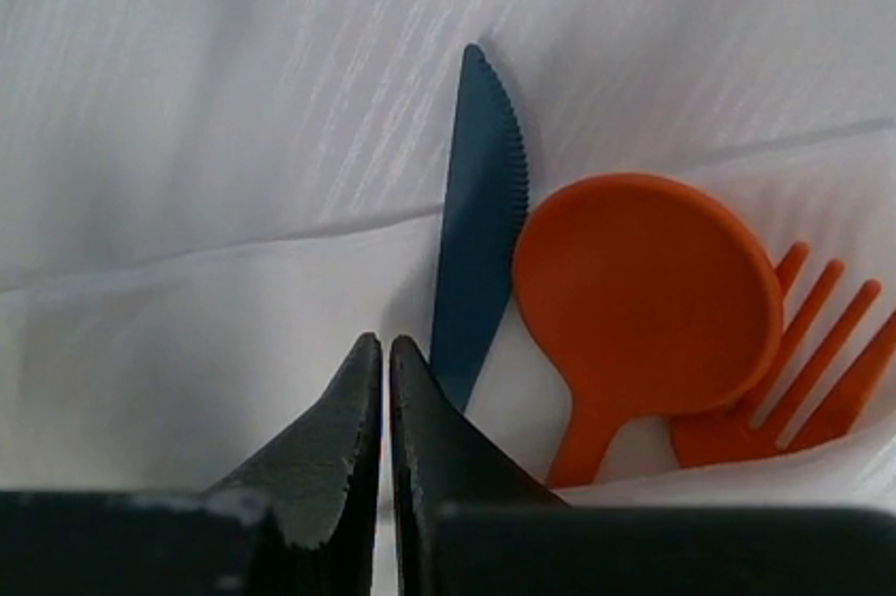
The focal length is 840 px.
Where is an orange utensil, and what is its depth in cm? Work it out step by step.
Pixel: (643, 284)
Edge pixels: (537, 340), (779, 295)
Span in the image = sqrt((779 - 537)^2 + (340 - 295)^2) = 246 px
Actual span ≈ 3.8 cm
Distance from the camera = focal length * actual span / span in the image = 840 * 3.8 / 246 = 13.0 cm
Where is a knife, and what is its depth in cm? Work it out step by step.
Pixel: (488, 167)
Edge pixels: (444, 225), (518, 233)
Span in the image = sqrt((518 - 444)^2 + (233 - 225)^2) = 74 px
Actual span ≈ 1.3 cm
Distance from the camera = focal length * actual span / span in the image = 840 * 1.3 / 74 = 14.8 cm
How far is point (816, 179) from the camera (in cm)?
12.3
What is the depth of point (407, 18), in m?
0.139
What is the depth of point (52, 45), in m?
0.167
